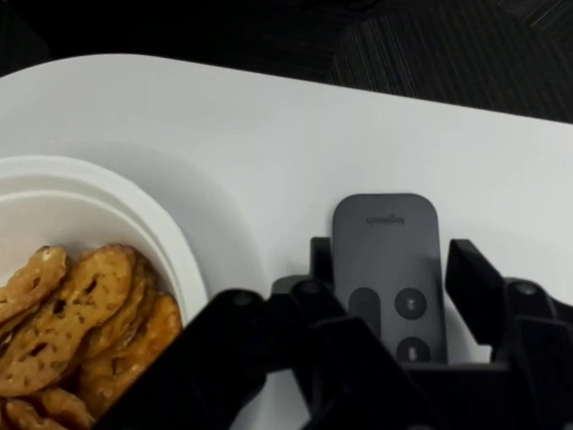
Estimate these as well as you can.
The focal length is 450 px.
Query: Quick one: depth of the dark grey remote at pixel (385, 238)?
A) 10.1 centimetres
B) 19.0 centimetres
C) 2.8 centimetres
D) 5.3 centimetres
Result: B)
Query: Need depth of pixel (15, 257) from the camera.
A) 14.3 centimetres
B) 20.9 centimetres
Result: B)
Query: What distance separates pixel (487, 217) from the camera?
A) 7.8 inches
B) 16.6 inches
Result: A)
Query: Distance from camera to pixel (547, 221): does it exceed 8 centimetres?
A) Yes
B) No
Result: A)
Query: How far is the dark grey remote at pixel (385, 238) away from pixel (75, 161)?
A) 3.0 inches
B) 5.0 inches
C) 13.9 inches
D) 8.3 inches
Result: B)
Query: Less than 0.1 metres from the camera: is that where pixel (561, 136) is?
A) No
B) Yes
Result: A)
